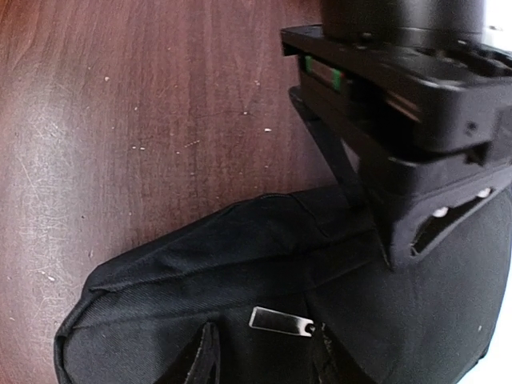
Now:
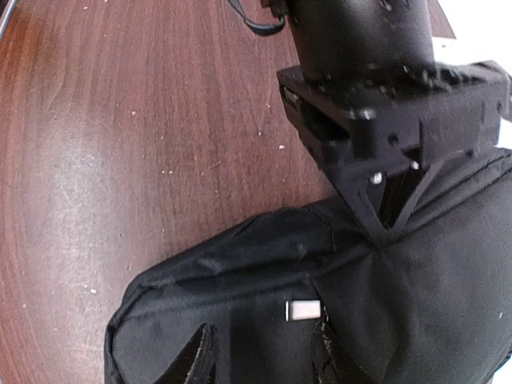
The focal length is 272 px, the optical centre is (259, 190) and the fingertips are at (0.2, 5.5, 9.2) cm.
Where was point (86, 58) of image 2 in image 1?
[61, 13]
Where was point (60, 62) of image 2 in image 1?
[32, 16]
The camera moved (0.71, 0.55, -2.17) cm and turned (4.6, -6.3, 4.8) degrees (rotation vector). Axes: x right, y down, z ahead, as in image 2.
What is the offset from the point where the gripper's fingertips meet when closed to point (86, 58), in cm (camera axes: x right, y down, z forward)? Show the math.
Match in image 1: (61, 13)
Lens distortion: too large to triangulate
Estimated depth ~ 18.9 cm
Right of the camera ~ -15.5 cm
Down from the camera ~ -11.9 cm
Offset = (right, down, depth) - fingertips = (-15.5, -11.9, 18.9) - (0.2, 5.5, 9.2) = (-15.7, -17.4, 9.7) cm
Is that point where the fingertips would close? no
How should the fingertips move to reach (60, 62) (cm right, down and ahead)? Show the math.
Match in image 1: (32, 16)
Lens distortion: too large to triangulate
Estimated depth ~ 18.1 cm
Right of the camera ~ -18.2 cm
Down from the camera ~ -11.7 cm
Offset = (right, down, depth) - fingertips = (-18.2, -11.7, 18.1) - (0.2, 5.5, 9.2) = (-18.4, -17.2, 8.9) cm
Is that point where the fingertips would close? no
